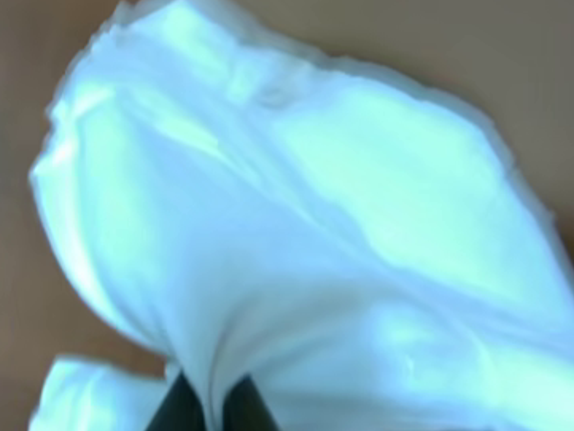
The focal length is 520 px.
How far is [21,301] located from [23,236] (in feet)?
0.18

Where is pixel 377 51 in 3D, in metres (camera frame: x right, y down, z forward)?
(0.082, -0.151, 0.488)

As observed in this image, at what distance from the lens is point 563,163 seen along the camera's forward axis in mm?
586

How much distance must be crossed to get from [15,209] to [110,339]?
0.466 ft

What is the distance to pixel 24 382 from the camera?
40.4cm

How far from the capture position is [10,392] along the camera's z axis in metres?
0.40

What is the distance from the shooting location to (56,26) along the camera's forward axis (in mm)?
463

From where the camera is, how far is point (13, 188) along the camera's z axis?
0.42 metres

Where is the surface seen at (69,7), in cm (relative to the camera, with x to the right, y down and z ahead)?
(-21.0, -20.2, 47.2)

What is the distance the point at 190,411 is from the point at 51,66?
0.47m

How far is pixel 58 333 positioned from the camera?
42.3 centimetres

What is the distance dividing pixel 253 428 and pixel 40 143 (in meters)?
0.44

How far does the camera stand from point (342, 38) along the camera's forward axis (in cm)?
48.4

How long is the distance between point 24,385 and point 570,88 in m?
0.53

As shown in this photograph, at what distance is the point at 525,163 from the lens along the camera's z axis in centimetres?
60.3

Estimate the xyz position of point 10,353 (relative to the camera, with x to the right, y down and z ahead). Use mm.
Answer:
(-229, 115, 402)

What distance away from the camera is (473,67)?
481 millimetres

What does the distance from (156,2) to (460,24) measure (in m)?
0.28
